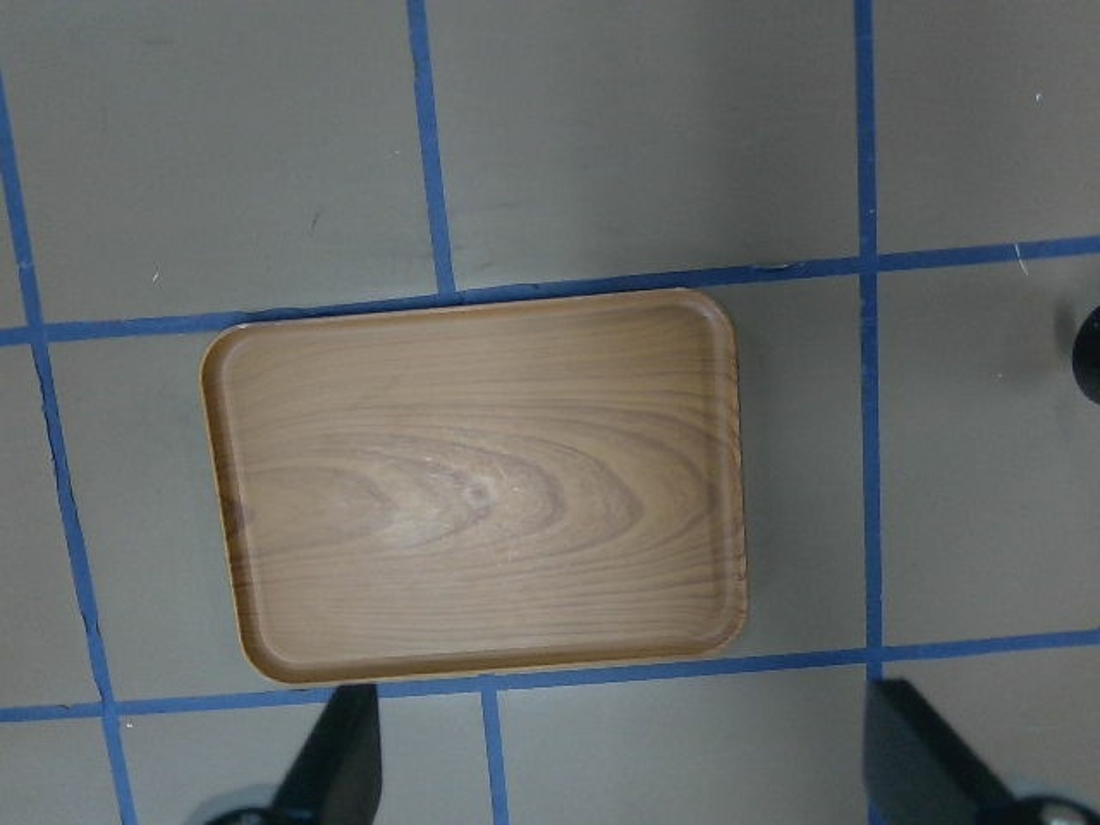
<question>how wide is the tray @ column 499, row 485, more than 9.1 in? True or false?</question>
<answer>True.</answer>
